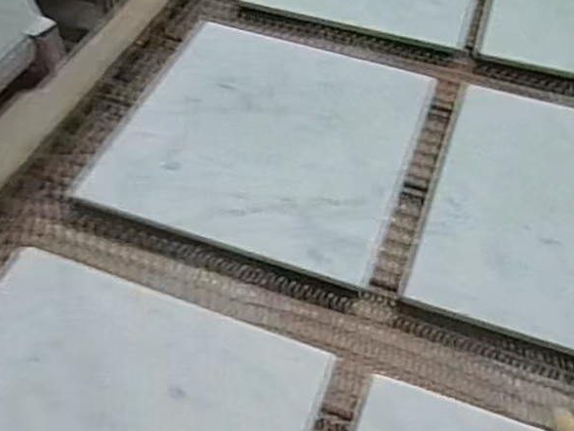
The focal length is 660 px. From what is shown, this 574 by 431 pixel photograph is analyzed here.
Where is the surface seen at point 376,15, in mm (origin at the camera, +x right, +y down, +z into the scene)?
(118, -264, 846)

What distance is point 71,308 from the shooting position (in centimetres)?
58.4

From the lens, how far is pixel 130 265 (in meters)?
0.644

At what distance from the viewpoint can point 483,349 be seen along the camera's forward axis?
0.579 metres

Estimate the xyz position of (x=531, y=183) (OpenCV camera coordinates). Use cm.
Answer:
(24.7, -3.2, 65.4)

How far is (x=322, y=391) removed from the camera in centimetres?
54.9

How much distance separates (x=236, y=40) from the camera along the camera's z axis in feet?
2.622

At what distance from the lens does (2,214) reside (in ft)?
2.160

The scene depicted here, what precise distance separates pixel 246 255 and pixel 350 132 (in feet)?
0.612

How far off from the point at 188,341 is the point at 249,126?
0.857ft

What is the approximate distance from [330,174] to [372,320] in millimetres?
158

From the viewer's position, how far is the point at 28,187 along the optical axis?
2.224 ft

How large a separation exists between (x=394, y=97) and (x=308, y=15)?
0.199 meters

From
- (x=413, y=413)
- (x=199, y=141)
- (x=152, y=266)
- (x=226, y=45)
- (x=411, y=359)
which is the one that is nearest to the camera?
(x=413, y=413)

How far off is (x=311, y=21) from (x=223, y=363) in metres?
0.482

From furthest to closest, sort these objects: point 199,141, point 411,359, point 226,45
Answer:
point 226,45
point 199,141
point 411,359

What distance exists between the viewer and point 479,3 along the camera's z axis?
85.3 cm

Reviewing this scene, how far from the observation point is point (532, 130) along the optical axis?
0.695 metres

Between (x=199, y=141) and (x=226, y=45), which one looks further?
(x=226, y=45)

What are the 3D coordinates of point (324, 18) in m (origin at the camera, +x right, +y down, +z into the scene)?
(0.050, -0.261, 0.852)

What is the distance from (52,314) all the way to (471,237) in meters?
0.384

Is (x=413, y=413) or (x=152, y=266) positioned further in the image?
(x=152, y=266)

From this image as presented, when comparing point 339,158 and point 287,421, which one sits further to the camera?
point 339,158
